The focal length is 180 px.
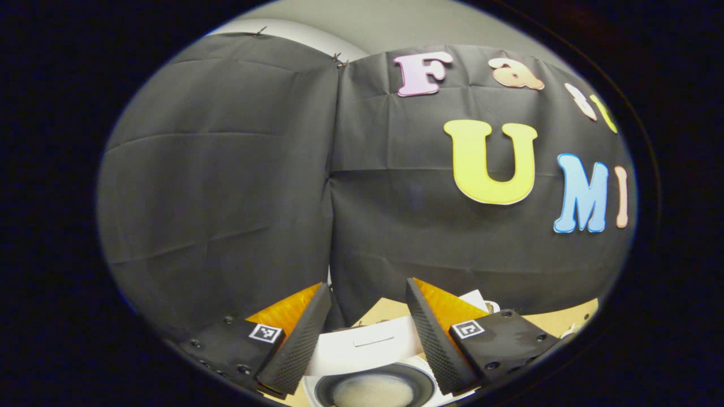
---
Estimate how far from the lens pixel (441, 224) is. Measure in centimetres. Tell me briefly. Pixel (441, 224) sits about 58.1 centimetres away.
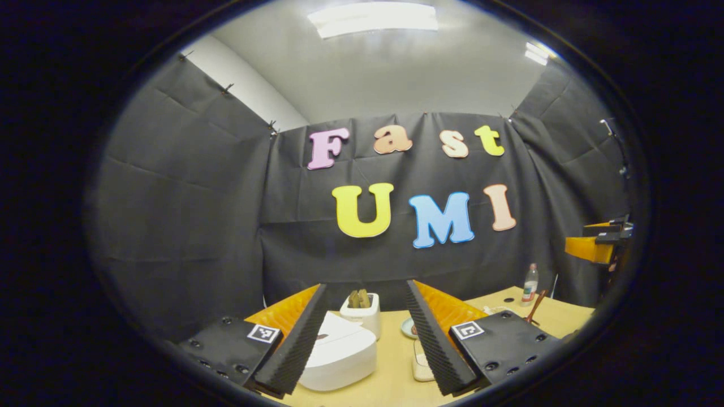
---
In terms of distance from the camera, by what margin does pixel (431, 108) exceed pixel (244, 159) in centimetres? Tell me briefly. By about 158.9 centimetres.
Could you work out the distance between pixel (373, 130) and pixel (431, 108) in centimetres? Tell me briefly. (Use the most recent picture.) Close to 227.7 centimetres.
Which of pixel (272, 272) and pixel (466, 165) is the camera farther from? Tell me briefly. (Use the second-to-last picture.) Pixel (272, 272) is farther.
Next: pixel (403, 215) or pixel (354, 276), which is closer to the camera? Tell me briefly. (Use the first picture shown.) Pixel (403, 215) sits closer.
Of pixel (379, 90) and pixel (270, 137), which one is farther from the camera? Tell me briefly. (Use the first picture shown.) Pixel (379, 90), it's more distant.
